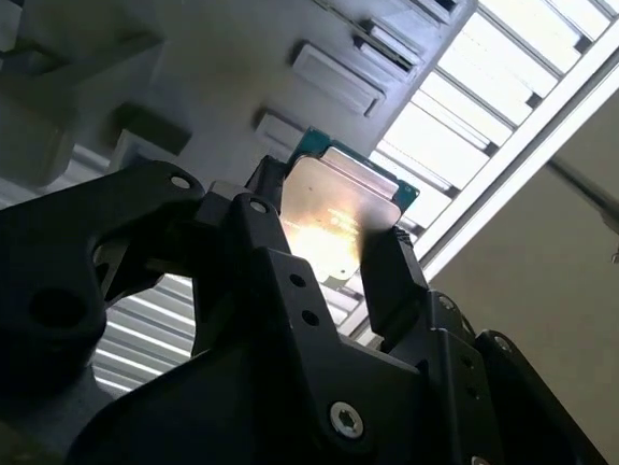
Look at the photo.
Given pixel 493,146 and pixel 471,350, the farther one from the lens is pixel 493,146.
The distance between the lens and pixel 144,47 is 0.226 m.
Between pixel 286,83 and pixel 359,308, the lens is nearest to pixel 286,83.
